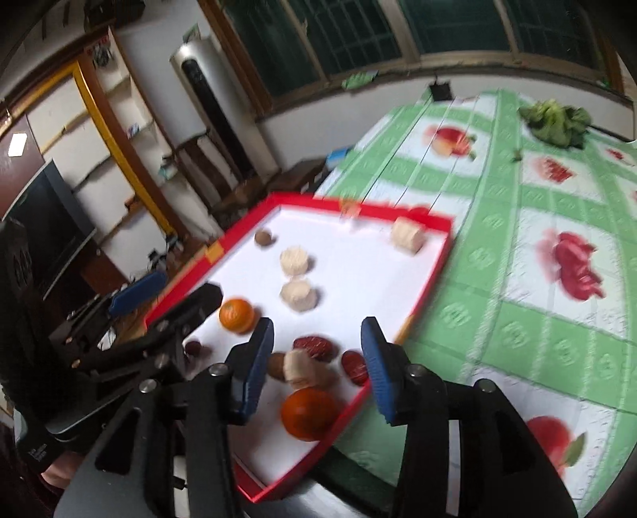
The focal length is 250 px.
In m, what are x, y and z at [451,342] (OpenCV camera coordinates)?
(0.095, 0.056, 0.147)

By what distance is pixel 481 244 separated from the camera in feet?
0.63

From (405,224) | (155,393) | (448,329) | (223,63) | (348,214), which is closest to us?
(155,393)

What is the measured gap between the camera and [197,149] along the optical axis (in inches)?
54.76

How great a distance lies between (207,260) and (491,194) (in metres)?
0.37

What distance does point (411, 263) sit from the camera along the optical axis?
20.7 cm

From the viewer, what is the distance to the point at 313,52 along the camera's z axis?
1.19m

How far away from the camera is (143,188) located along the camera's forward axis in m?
1.41

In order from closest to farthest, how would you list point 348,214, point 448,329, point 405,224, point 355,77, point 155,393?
point 155,393, point 448,329, point 405,224, point 348,214, point 355,77

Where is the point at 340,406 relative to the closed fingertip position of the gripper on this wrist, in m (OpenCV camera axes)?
(0.015, 0.055, 0.008)

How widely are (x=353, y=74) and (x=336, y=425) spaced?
175.0cm

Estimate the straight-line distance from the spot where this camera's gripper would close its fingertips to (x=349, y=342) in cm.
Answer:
5.3

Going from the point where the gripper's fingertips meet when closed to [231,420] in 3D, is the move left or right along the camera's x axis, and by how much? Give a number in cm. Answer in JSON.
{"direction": "left", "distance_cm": 2.8}

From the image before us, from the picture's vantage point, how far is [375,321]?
111 mm

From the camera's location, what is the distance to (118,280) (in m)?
1.43

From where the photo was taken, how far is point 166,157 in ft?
4.17

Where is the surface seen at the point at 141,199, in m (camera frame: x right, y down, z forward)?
(-1.307, -0.477, 1.449)

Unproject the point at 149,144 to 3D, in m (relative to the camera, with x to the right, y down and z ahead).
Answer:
(-1.288, -0.915, 1.417)

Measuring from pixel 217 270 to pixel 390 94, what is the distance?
1.38 m

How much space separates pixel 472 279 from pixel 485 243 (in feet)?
0.16

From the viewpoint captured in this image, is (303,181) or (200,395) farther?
(303,181)

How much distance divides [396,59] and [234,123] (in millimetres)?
1201

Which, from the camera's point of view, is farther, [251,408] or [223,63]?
[223,63]

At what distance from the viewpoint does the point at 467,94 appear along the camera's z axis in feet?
2.80

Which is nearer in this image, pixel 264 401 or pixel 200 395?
pixel 200 395

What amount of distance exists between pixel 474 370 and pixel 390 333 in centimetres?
6.8

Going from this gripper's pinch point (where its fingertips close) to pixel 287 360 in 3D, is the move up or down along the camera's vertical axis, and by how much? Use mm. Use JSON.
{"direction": "down", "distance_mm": 21}
